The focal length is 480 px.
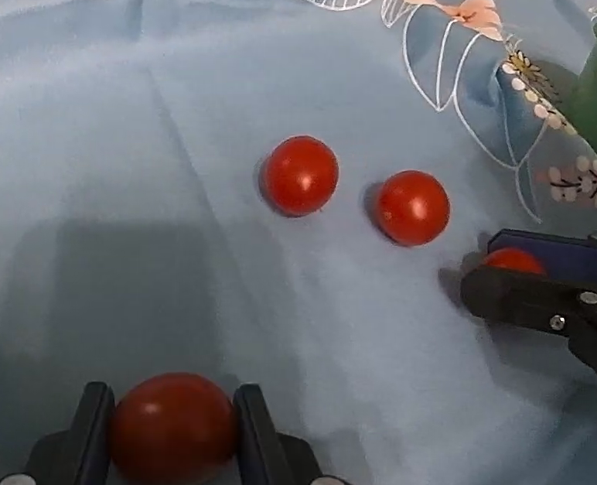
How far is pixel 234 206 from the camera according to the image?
0.540 feet

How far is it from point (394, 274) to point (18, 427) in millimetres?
131

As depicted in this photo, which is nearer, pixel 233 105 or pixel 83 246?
pixel 83 246

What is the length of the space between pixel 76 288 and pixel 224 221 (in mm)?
54

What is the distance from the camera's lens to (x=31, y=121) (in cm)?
15.9

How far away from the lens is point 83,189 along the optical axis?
0.150 metres

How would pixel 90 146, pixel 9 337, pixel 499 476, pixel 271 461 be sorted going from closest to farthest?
pixel 271 461 → pixel 9 337 → pixel 499 476 → pixel 90 146

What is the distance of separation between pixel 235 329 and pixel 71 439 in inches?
2.57

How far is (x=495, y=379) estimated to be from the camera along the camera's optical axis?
0.156m

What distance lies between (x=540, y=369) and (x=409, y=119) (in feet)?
0.424

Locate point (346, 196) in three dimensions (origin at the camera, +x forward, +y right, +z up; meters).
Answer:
(0.183, 0.019, 0.018)

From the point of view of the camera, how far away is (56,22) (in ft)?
0.556

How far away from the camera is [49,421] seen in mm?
106

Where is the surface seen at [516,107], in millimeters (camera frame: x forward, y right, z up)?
(225, 118, 71)

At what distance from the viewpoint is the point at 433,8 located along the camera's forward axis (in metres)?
0.251

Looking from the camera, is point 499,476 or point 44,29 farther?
point 44,29

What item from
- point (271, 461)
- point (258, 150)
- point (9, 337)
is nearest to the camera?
point (271, 461)

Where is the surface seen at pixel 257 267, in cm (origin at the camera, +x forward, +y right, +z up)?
(15.4, -1.3, -0.8)

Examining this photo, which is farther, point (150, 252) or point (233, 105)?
point (233, 105)

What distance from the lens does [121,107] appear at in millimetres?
176

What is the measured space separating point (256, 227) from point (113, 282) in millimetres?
52

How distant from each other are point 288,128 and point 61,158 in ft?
0.302

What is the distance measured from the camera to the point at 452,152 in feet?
0.729
